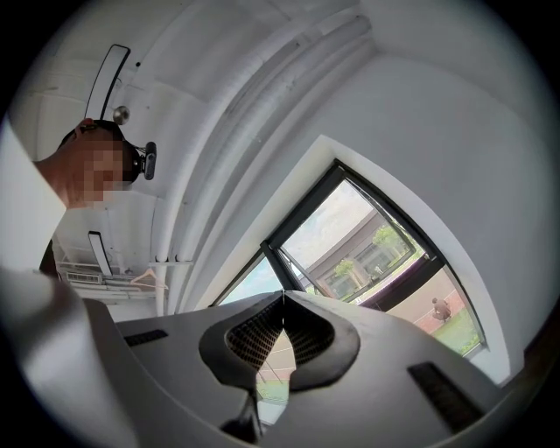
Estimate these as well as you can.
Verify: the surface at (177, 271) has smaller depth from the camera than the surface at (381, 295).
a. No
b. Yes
a
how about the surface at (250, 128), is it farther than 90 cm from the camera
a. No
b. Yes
a
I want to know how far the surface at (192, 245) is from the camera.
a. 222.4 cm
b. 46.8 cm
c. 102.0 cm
c
